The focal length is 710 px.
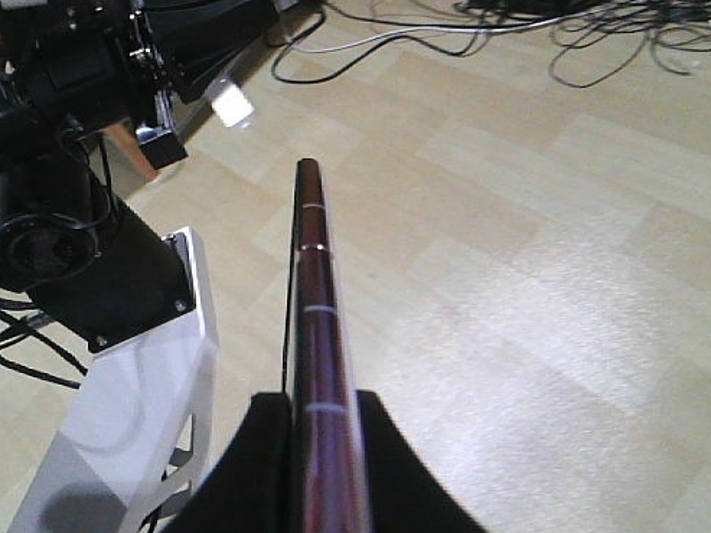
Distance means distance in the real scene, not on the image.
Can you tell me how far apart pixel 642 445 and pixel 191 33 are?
0.987m

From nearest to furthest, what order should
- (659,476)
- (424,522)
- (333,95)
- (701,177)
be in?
(424,522) → (659,476) → (701,177) → (333,95)

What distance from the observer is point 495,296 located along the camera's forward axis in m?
1.337

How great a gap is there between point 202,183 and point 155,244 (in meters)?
1.323

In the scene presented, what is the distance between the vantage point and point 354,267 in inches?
58.07

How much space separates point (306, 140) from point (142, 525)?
1.306m

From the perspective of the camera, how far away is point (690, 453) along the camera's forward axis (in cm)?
109.7

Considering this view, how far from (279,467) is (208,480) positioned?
15mm

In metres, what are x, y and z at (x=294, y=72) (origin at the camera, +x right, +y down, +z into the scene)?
(-0.160, -0.512, 1.876)

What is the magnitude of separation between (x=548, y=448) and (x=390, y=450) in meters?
1.134

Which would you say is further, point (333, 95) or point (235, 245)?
point (333, 95)

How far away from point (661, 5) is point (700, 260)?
645mm

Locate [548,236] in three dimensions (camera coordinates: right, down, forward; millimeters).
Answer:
(362, -56, 1369)

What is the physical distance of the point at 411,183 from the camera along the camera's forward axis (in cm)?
154.4

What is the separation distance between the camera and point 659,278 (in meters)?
1.258

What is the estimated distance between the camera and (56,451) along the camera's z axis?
53.8 cm

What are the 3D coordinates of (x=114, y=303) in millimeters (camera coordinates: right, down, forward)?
(-161, 25, 469)

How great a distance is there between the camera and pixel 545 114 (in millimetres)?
1527

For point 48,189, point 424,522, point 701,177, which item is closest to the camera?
point 424,522

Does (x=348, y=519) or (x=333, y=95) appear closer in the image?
(x=348, y=519)

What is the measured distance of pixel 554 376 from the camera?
4.009ft

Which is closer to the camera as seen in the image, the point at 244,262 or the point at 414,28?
the point at 244,262

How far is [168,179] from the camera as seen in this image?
1.820 metres
